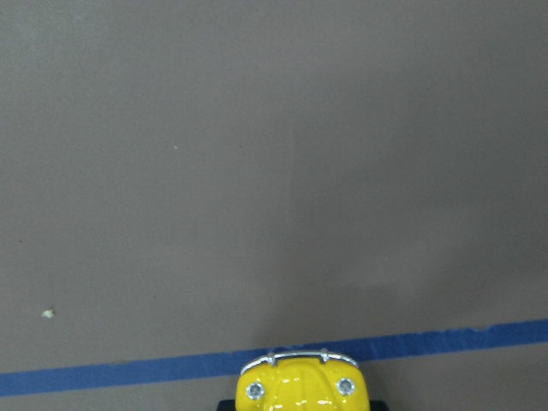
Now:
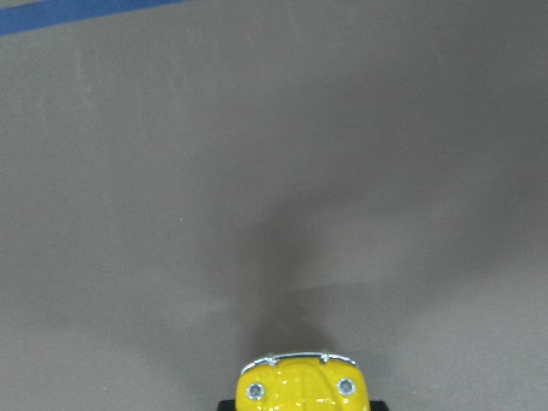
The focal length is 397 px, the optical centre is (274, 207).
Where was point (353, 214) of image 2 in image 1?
out of view
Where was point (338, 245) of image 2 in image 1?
out of view
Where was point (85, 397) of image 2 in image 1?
out of view
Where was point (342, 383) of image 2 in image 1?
moved
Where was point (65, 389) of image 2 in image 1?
out of view
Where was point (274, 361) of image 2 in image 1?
moved
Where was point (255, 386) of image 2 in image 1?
moved
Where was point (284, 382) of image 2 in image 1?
moved
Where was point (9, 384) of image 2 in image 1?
out of view
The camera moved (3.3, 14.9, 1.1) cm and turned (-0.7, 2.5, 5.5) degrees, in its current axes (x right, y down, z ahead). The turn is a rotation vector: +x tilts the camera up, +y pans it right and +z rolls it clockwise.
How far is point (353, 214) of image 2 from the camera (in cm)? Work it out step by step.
Same point in image 1: out of view, so can't triangulate
Depth ≈ 16.9 cm
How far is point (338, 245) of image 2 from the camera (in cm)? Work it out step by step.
Same point in image 1: out of view, so can't triangulate
Depth ≈ 16.9 cm
